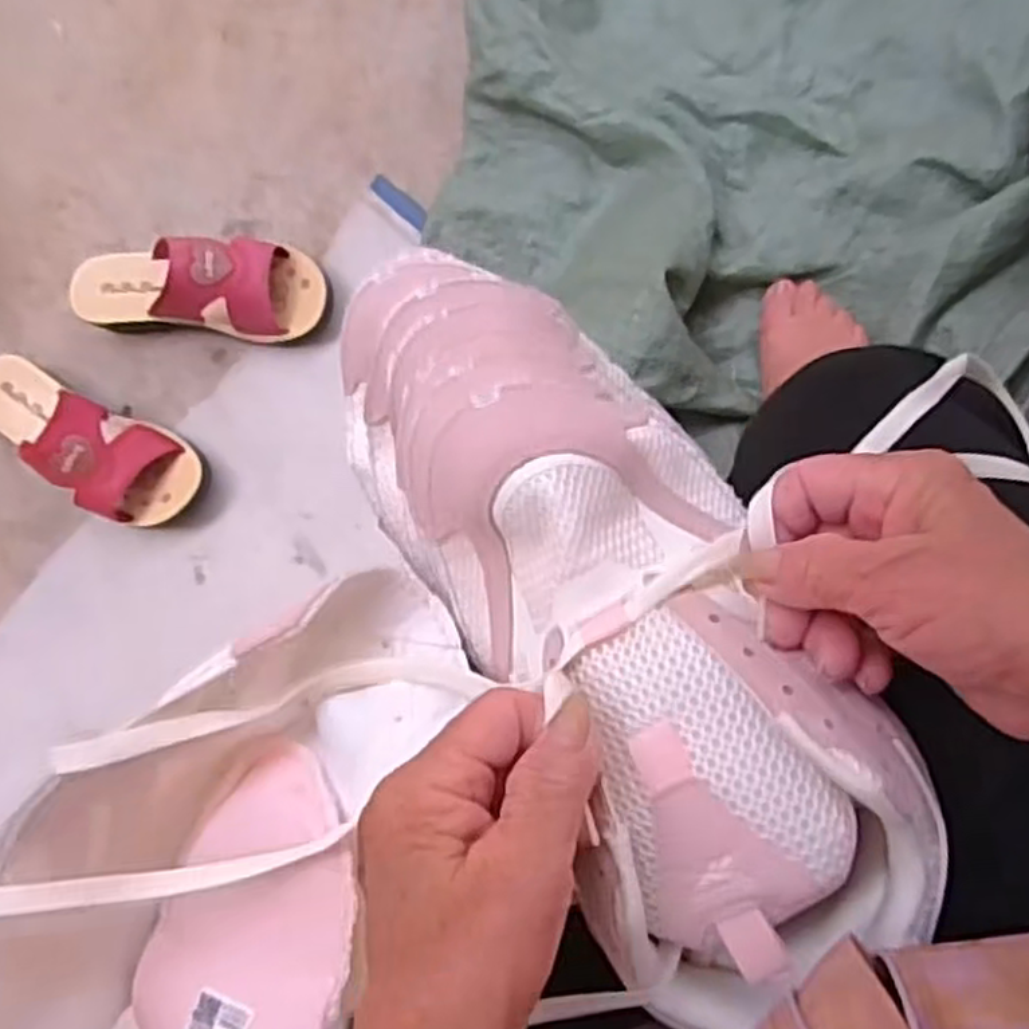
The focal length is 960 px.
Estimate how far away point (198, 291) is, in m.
0.784
